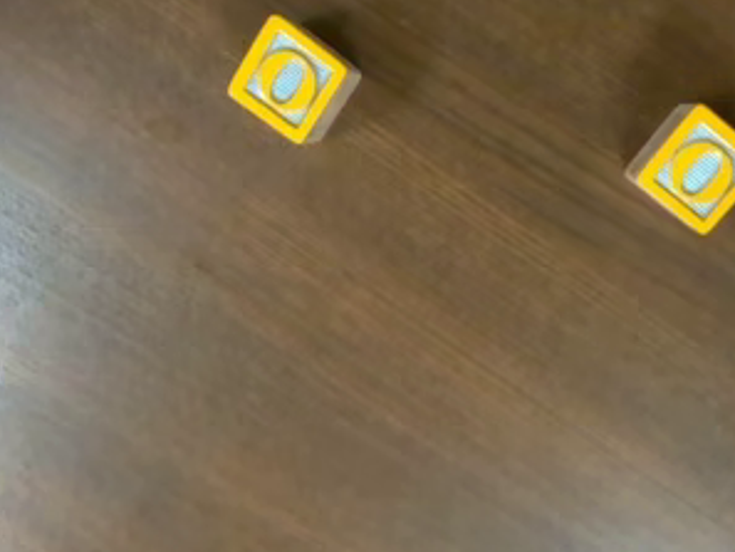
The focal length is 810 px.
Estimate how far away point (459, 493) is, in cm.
33.8
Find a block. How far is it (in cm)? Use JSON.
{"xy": [694, 169], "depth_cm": 25.5}
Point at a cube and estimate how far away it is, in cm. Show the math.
Pixel: (293, 82)
Opposite edges: (265, 120), (320, 43)
Apparent span = sqrt((320 - 265)^2 + (120 - 43)^2) = 95 px
Actual span: about 3.0 cm
Depth = focal length * actual span / apparent span = 810 * 3.0 / 95 = 25.6 cm
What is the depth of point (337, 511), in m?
0.35
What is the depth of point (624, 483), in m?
0.33
